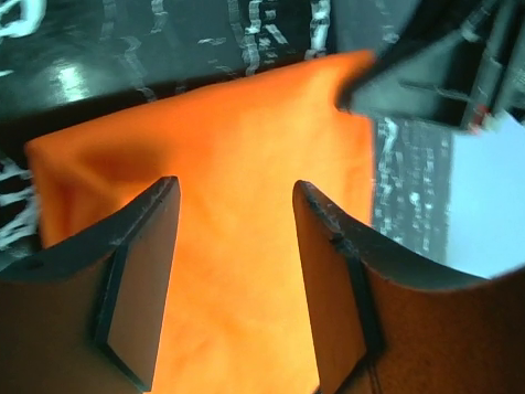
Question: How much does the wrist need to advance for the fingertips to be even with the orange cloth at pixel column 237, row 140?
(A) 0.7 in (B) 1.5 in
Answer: (B) 1.5 in

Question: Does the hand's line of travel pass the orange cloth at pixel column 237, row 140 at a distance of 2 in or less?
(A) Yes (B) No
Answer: (A) Yes

